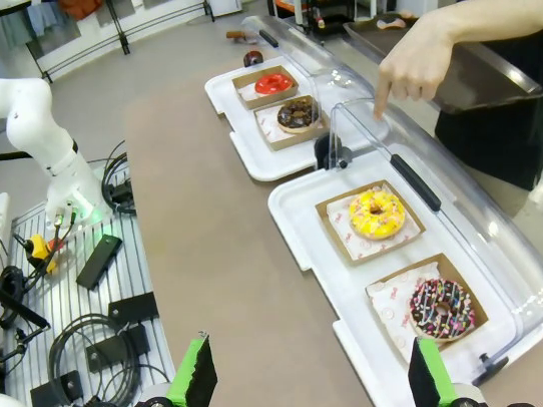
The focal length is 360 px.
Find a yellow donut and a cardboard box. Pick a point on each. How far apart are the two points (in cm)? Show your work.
Yellow donut: at (378, 213), depth ≈ 60.1 cm
Cardboard box: at (322, 208), depth ≈ 62.8 cm
Offset across the image ≈ 9.4 cm
Depth offset = 62.8 − 60.1 = 2.7 cm
Total distance = √(offset across the image² + depth offset²) = √(9.4² + 2.7²) = 9.8 cm
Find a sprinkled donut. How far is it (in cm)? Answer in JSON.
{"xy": [442, 311], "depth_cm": 48.1}
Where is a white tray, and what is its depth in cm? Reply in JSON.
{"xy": [378, 361], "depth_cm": 48.0}
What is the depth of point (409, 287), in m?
0.526
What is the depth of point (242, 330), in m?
0.538
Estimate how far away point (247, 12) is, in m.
3.546
